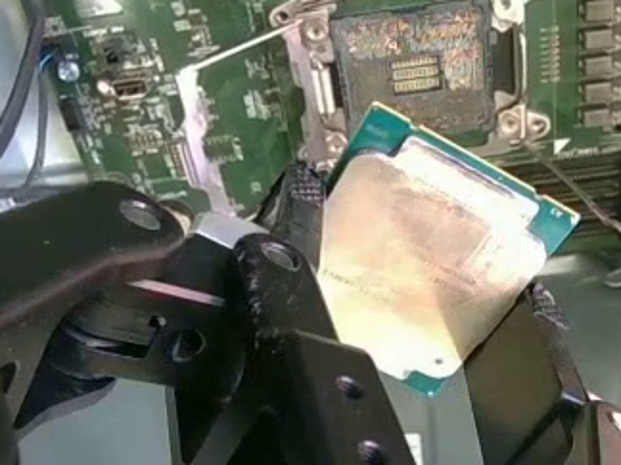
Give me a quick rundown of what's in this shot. A black gripper is holding a processor with a metal lid and a green edge. Behind it is a green circuit board with an open socket near the top and a metal retention lever to its left. Some dark cables run along the left edge.
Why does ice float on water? Water expands as it freezes, so ice is less dense than the liquid.
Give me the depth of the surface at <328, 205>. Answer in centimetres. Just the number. 13.8
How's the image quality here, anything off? It's a bit soft and low-res, with bright glare on some of the metal.
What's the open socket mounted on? It's mounted on the green circuit board.
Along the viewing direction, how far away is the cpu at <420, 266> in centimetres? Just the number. 14.3
